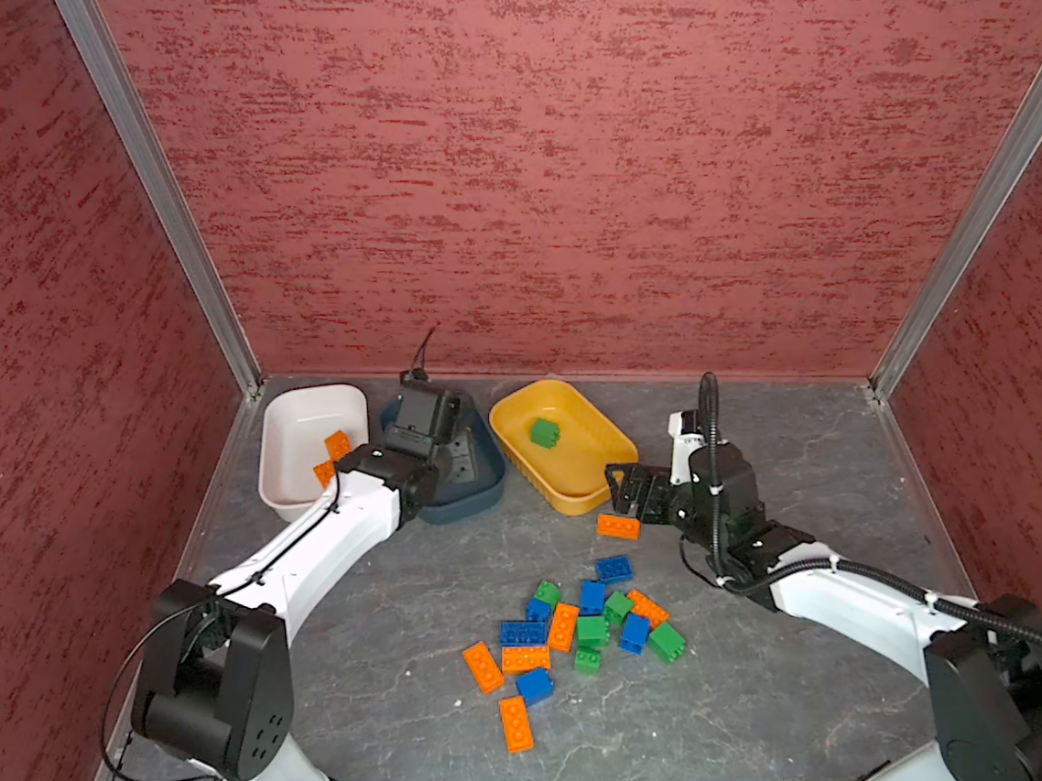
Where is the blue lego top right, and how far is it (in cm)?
(610, 569), 97.5 cm
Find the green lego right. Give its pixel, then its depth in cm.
(666, 639), 89.9 cm
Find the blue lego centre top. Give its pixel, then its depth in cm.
(591, 596), 94.8 cm
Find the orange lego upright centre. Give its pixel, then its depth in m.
(565, 614), 0.942 m
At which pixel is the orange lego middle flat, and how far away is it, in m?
(515, 659), 0.887 m
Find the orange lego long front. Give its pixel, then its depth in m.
(515, 721), 0.845 m
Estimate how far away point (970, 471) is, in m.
1.04
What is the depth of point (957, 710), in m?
0.47
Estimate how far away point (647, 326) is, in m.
1.17
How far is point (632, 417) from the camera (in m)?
1.19
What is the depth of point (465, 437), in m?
0.81
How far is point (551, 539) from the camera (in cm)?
102.7
